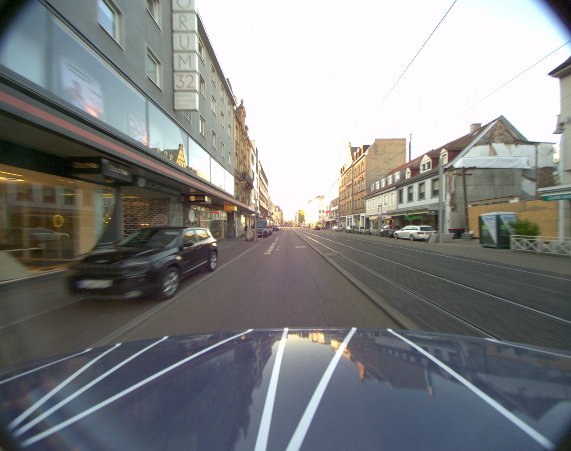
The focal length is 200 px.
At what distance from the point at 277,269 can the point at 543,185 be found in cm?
2987

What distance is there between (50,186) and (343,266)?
1056cm

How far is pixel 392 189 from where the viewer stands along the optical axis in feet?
103

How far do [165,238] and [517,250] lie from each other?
686 inches

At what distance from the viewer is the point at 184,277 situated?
491 centimetres

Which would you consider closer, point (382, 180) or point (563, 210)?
point (563, 210)

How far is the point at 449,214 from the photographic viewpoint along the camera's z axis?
2042cm

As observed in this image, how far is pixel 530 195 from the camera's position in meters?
20.3

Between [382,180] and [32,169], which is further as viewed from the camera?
[382,180]

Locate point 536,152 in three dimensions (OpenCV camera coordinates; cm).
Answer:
(2535, -764, 2033)

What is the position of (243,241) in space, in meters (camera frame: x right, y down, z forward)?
(-4.26, 1.38, 19.86)

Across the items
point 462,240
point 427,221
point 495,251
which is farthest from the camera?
point 427,221

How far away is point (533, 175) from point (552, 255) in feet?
57.5

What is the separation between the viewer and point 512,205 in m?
14.6

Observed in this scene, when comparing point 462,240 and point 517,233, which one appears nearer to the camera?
point 517,233

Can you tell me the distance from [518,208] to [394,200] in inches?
674

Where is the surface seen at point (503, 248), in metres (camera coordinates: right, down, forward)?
(13.37, 1.26, 12.38)

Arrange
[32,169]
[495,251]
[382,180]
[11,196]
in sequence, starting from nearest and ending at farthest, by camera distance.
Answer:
1. [32,169]
2. [11,196]
3. [495,251]
4. [382,180]

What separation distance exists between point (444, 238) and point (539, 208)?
5.49 m

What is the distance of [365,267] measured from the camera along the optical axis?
732 centimetres

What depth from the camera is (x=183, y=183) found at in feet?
30.4

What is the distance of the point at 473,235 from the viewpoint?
17655mm

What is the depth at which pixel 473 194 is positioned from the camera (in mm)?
19996
